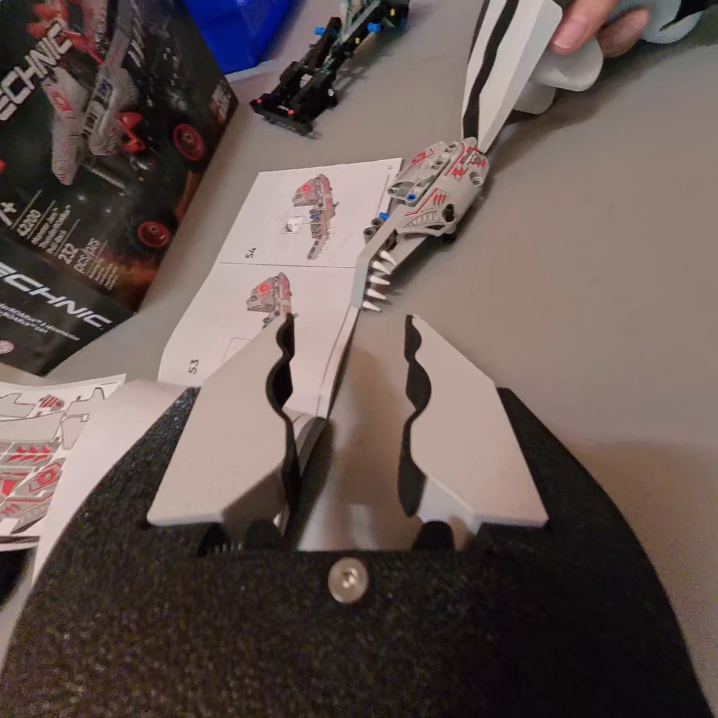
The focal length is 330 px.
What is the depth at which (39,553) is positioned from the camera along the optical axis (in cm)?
16.5

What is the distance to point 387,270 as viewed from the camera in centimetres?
18.2

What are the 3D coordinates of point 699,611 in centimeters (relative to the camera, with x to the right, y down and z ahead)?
(11.2, 8.3, 11.4)

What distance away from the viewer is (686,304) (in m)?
0.152

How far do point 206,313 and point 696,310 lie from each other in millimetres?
268

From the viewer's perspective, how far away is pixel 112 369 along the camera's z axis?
236 millimetres

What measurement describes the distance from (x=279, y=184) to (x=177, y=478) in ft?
0.867

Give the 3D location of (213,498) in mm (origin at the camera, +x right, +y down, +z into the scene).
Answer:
(-29, 27, 65)

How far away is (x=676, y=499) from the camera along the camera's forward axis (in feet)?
0.418

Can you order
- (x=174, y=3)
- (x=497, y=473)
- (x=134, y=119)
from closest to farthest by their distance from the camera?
(x=497, y=473) < (x=134, y=119) < (x=174, y=3)

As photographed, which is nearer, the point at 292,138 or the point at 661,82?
the point at 661,82

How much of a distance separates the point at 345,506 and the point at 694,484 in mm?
137

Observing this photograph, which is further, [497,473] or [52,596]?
[497,473]

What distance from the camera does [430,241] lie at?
0.205m

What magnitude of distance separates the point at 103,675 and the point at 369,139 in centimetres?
30.9

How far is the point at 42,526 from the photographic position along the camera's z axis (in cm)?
18.0

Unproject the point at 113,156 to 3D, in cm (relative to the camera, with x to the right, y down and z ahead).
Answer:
(-17.5, -14.4, 22.8)

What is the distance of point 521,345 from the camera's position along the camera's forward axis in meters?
0.165

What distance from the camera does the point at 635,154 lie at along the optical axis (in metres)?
0.190

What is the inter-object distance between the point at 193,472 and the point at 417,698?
2.12 inches

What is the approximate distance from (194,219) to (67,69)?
0.110 meters

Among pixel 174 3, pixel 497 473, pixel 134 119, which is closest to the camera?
pixel 497 473
